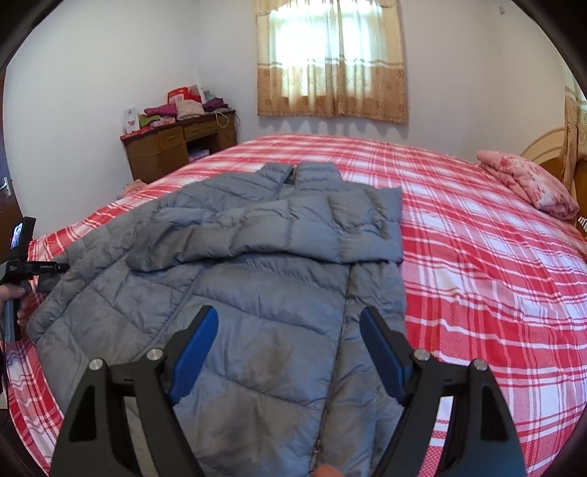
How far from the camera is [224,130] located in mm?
2220

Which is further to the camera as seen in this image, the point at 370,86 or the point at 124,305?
the point at 370,86

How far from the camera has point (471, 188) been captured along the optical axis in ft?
1.811

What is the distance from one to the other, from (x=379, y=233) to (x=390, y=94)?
6.938 feet

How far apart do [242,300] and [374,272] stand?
0.471 feet

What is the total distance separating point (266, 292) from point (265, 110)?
246.3 centimetres

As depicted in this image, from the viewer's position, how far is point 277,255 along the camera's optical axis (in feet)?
0.877

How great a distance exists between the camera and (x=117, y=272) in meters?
0.267

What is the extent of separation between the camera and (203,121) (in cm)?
190.3

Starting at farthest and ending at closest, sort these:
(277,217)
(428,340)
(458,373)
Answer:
(277,217)
(428,340)
(458,373)

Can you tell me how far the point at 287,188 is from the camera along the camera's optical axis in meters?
0.487

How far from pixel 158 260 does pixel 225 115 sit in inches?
96.93

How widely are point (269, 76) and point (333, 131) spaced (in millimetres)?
931

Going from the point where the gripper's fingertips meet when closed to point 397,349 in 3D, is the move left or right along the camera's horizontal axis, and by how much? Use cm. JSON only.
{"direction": "right", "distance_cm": 4.2}

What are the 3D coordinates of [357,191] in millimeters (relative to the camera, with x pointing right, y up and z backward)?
(126, 100, -369)

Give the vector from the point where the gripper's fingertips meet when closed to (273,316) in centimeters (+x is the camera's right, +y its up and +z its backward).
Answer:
(-1.2, -2.8, -7.5)

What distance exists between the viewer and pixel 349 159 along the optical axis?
750 mm

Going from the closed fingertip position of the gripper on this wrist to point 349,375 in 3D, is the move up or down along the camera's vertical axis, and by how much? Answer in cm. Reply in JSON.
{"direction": "down", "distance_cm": 6.2}

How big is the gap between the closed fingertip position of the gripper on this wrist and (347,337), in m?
0.085

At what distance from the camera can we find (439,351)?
168 mm

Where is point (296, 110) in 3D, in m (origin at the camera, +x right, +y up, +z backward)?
(0.120, 1.435, -2.017)

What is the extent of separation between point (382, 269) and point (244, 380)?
178mm

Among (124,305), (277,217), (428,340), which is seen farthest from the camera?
(277,217)

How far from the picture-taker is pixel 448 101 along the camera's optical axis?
53.31 inches

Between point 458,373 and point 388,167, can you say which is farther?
point 388,167

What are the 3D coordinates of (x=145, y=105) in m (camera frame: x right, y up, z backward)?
(-1.507, 1.539, -1.698)

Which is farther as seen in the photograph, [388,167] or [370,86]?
[370,86]
